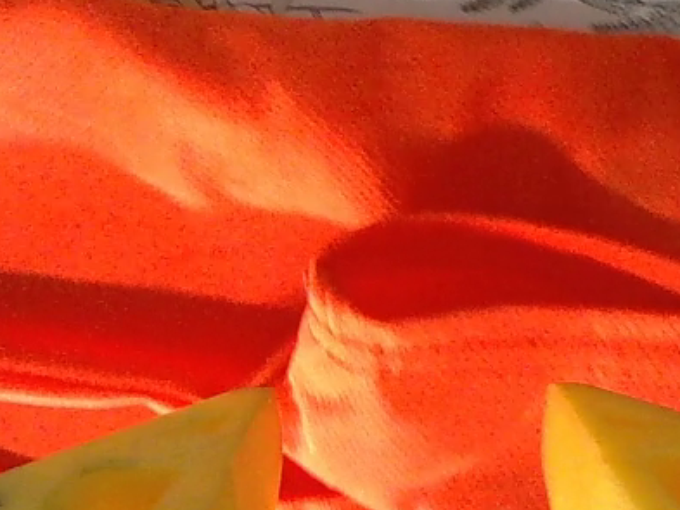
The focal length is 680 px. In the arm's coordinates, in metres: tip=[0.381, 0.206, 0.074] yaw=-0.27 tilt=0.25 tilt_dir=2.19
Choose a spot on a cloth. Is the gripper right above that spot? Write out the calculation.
Cloth: pixel (101, 187)
Spot straight below the gripper: (435, 341)
Offset right in the image ≈ -0.081 m
Offset up in the image ≈ 0.013 m
Image right, in the arm's axes = (cos(yaw), sin(yaw)) = (cos(-0.27), sin(-0.27)) = (0.964, -0.267)
Image up, in the arm's axes = (-sin(yaw), cos(yaw)) = (0.267, 0.964)
Move = offset right × image right + offset up × image up = -0.081 × (0.964, -0.267) + 0.013 × (0.267, 0.964) = (-0.075, 0.034) m
New position = tip + move = (0.381, 0.206) + (-0.075, 0.034) = (0.306, 0.240) m
Length of the move = √((-0.075)² + 0.034²) = 0.082 m
Lined up (within 0.02 m)? 0.082 ≥ 0.02, so no
